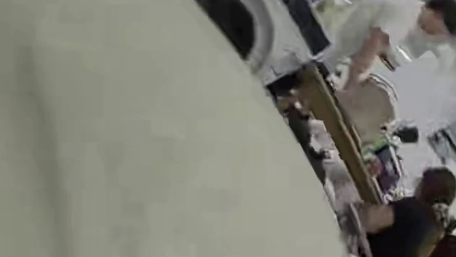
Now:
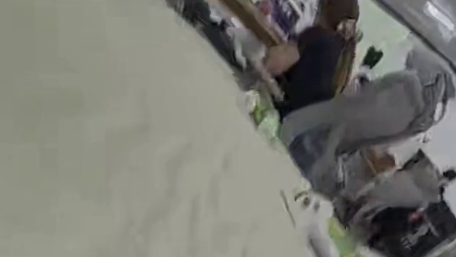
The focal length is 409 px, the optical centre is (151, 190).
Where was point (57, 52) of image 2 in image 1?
[278, 223]
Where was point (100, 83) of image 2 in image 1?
[295, 252]
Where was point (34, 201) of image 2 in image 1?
out of view
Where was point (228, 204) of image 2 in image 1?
out of view
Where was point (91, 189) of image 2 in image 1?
out of view
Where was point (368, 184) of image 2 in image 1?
out of view
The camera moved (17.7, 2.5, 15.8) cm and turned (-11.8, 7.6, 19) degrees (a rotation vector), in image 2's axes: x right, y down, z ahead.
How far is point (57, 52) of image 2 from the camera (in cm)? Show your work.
Same point in image 1: (278, 223)
Lens distortion: too large to triangulate
Depth: about 37.8 cm
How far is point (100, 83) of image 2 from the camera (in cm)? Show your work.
Same point in image 1: (295, 252)
Lens distortion: too large to triangulate
Depth: about 40.5 cm
